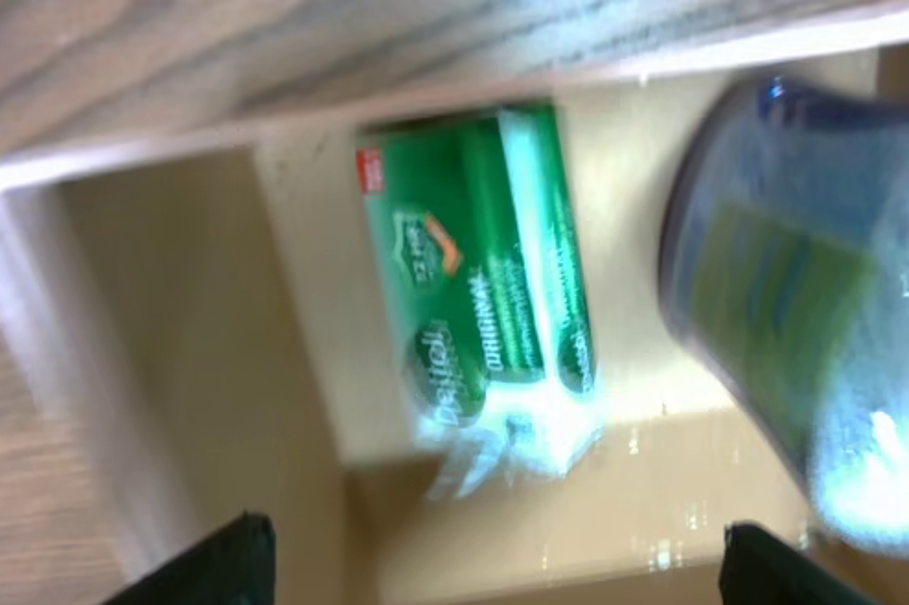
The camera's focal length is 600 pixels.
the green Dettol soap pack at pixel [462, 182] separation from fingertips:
86 millimeters.
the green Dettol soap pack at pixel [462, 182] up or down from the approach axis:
Up.
